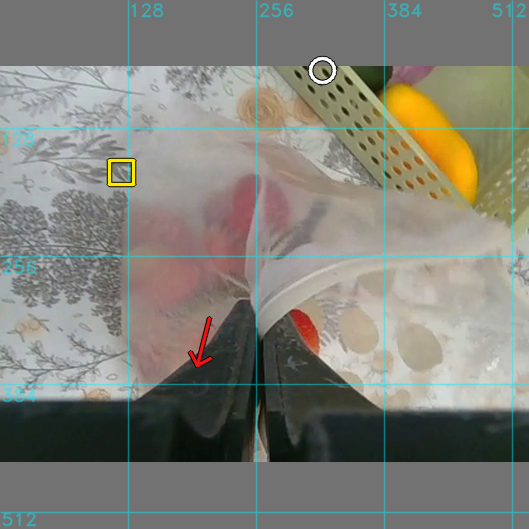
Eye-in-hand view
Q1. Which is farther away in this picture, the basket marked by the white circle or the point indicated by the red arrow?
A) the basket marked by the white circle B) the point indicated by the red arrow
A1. A)

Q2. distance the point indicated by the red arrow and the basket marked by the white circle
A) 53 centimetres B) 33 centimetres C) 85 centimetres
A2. B)

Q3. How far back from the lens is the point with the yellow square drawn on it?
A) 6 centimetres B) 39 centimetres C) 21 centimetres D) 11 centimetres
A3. B)

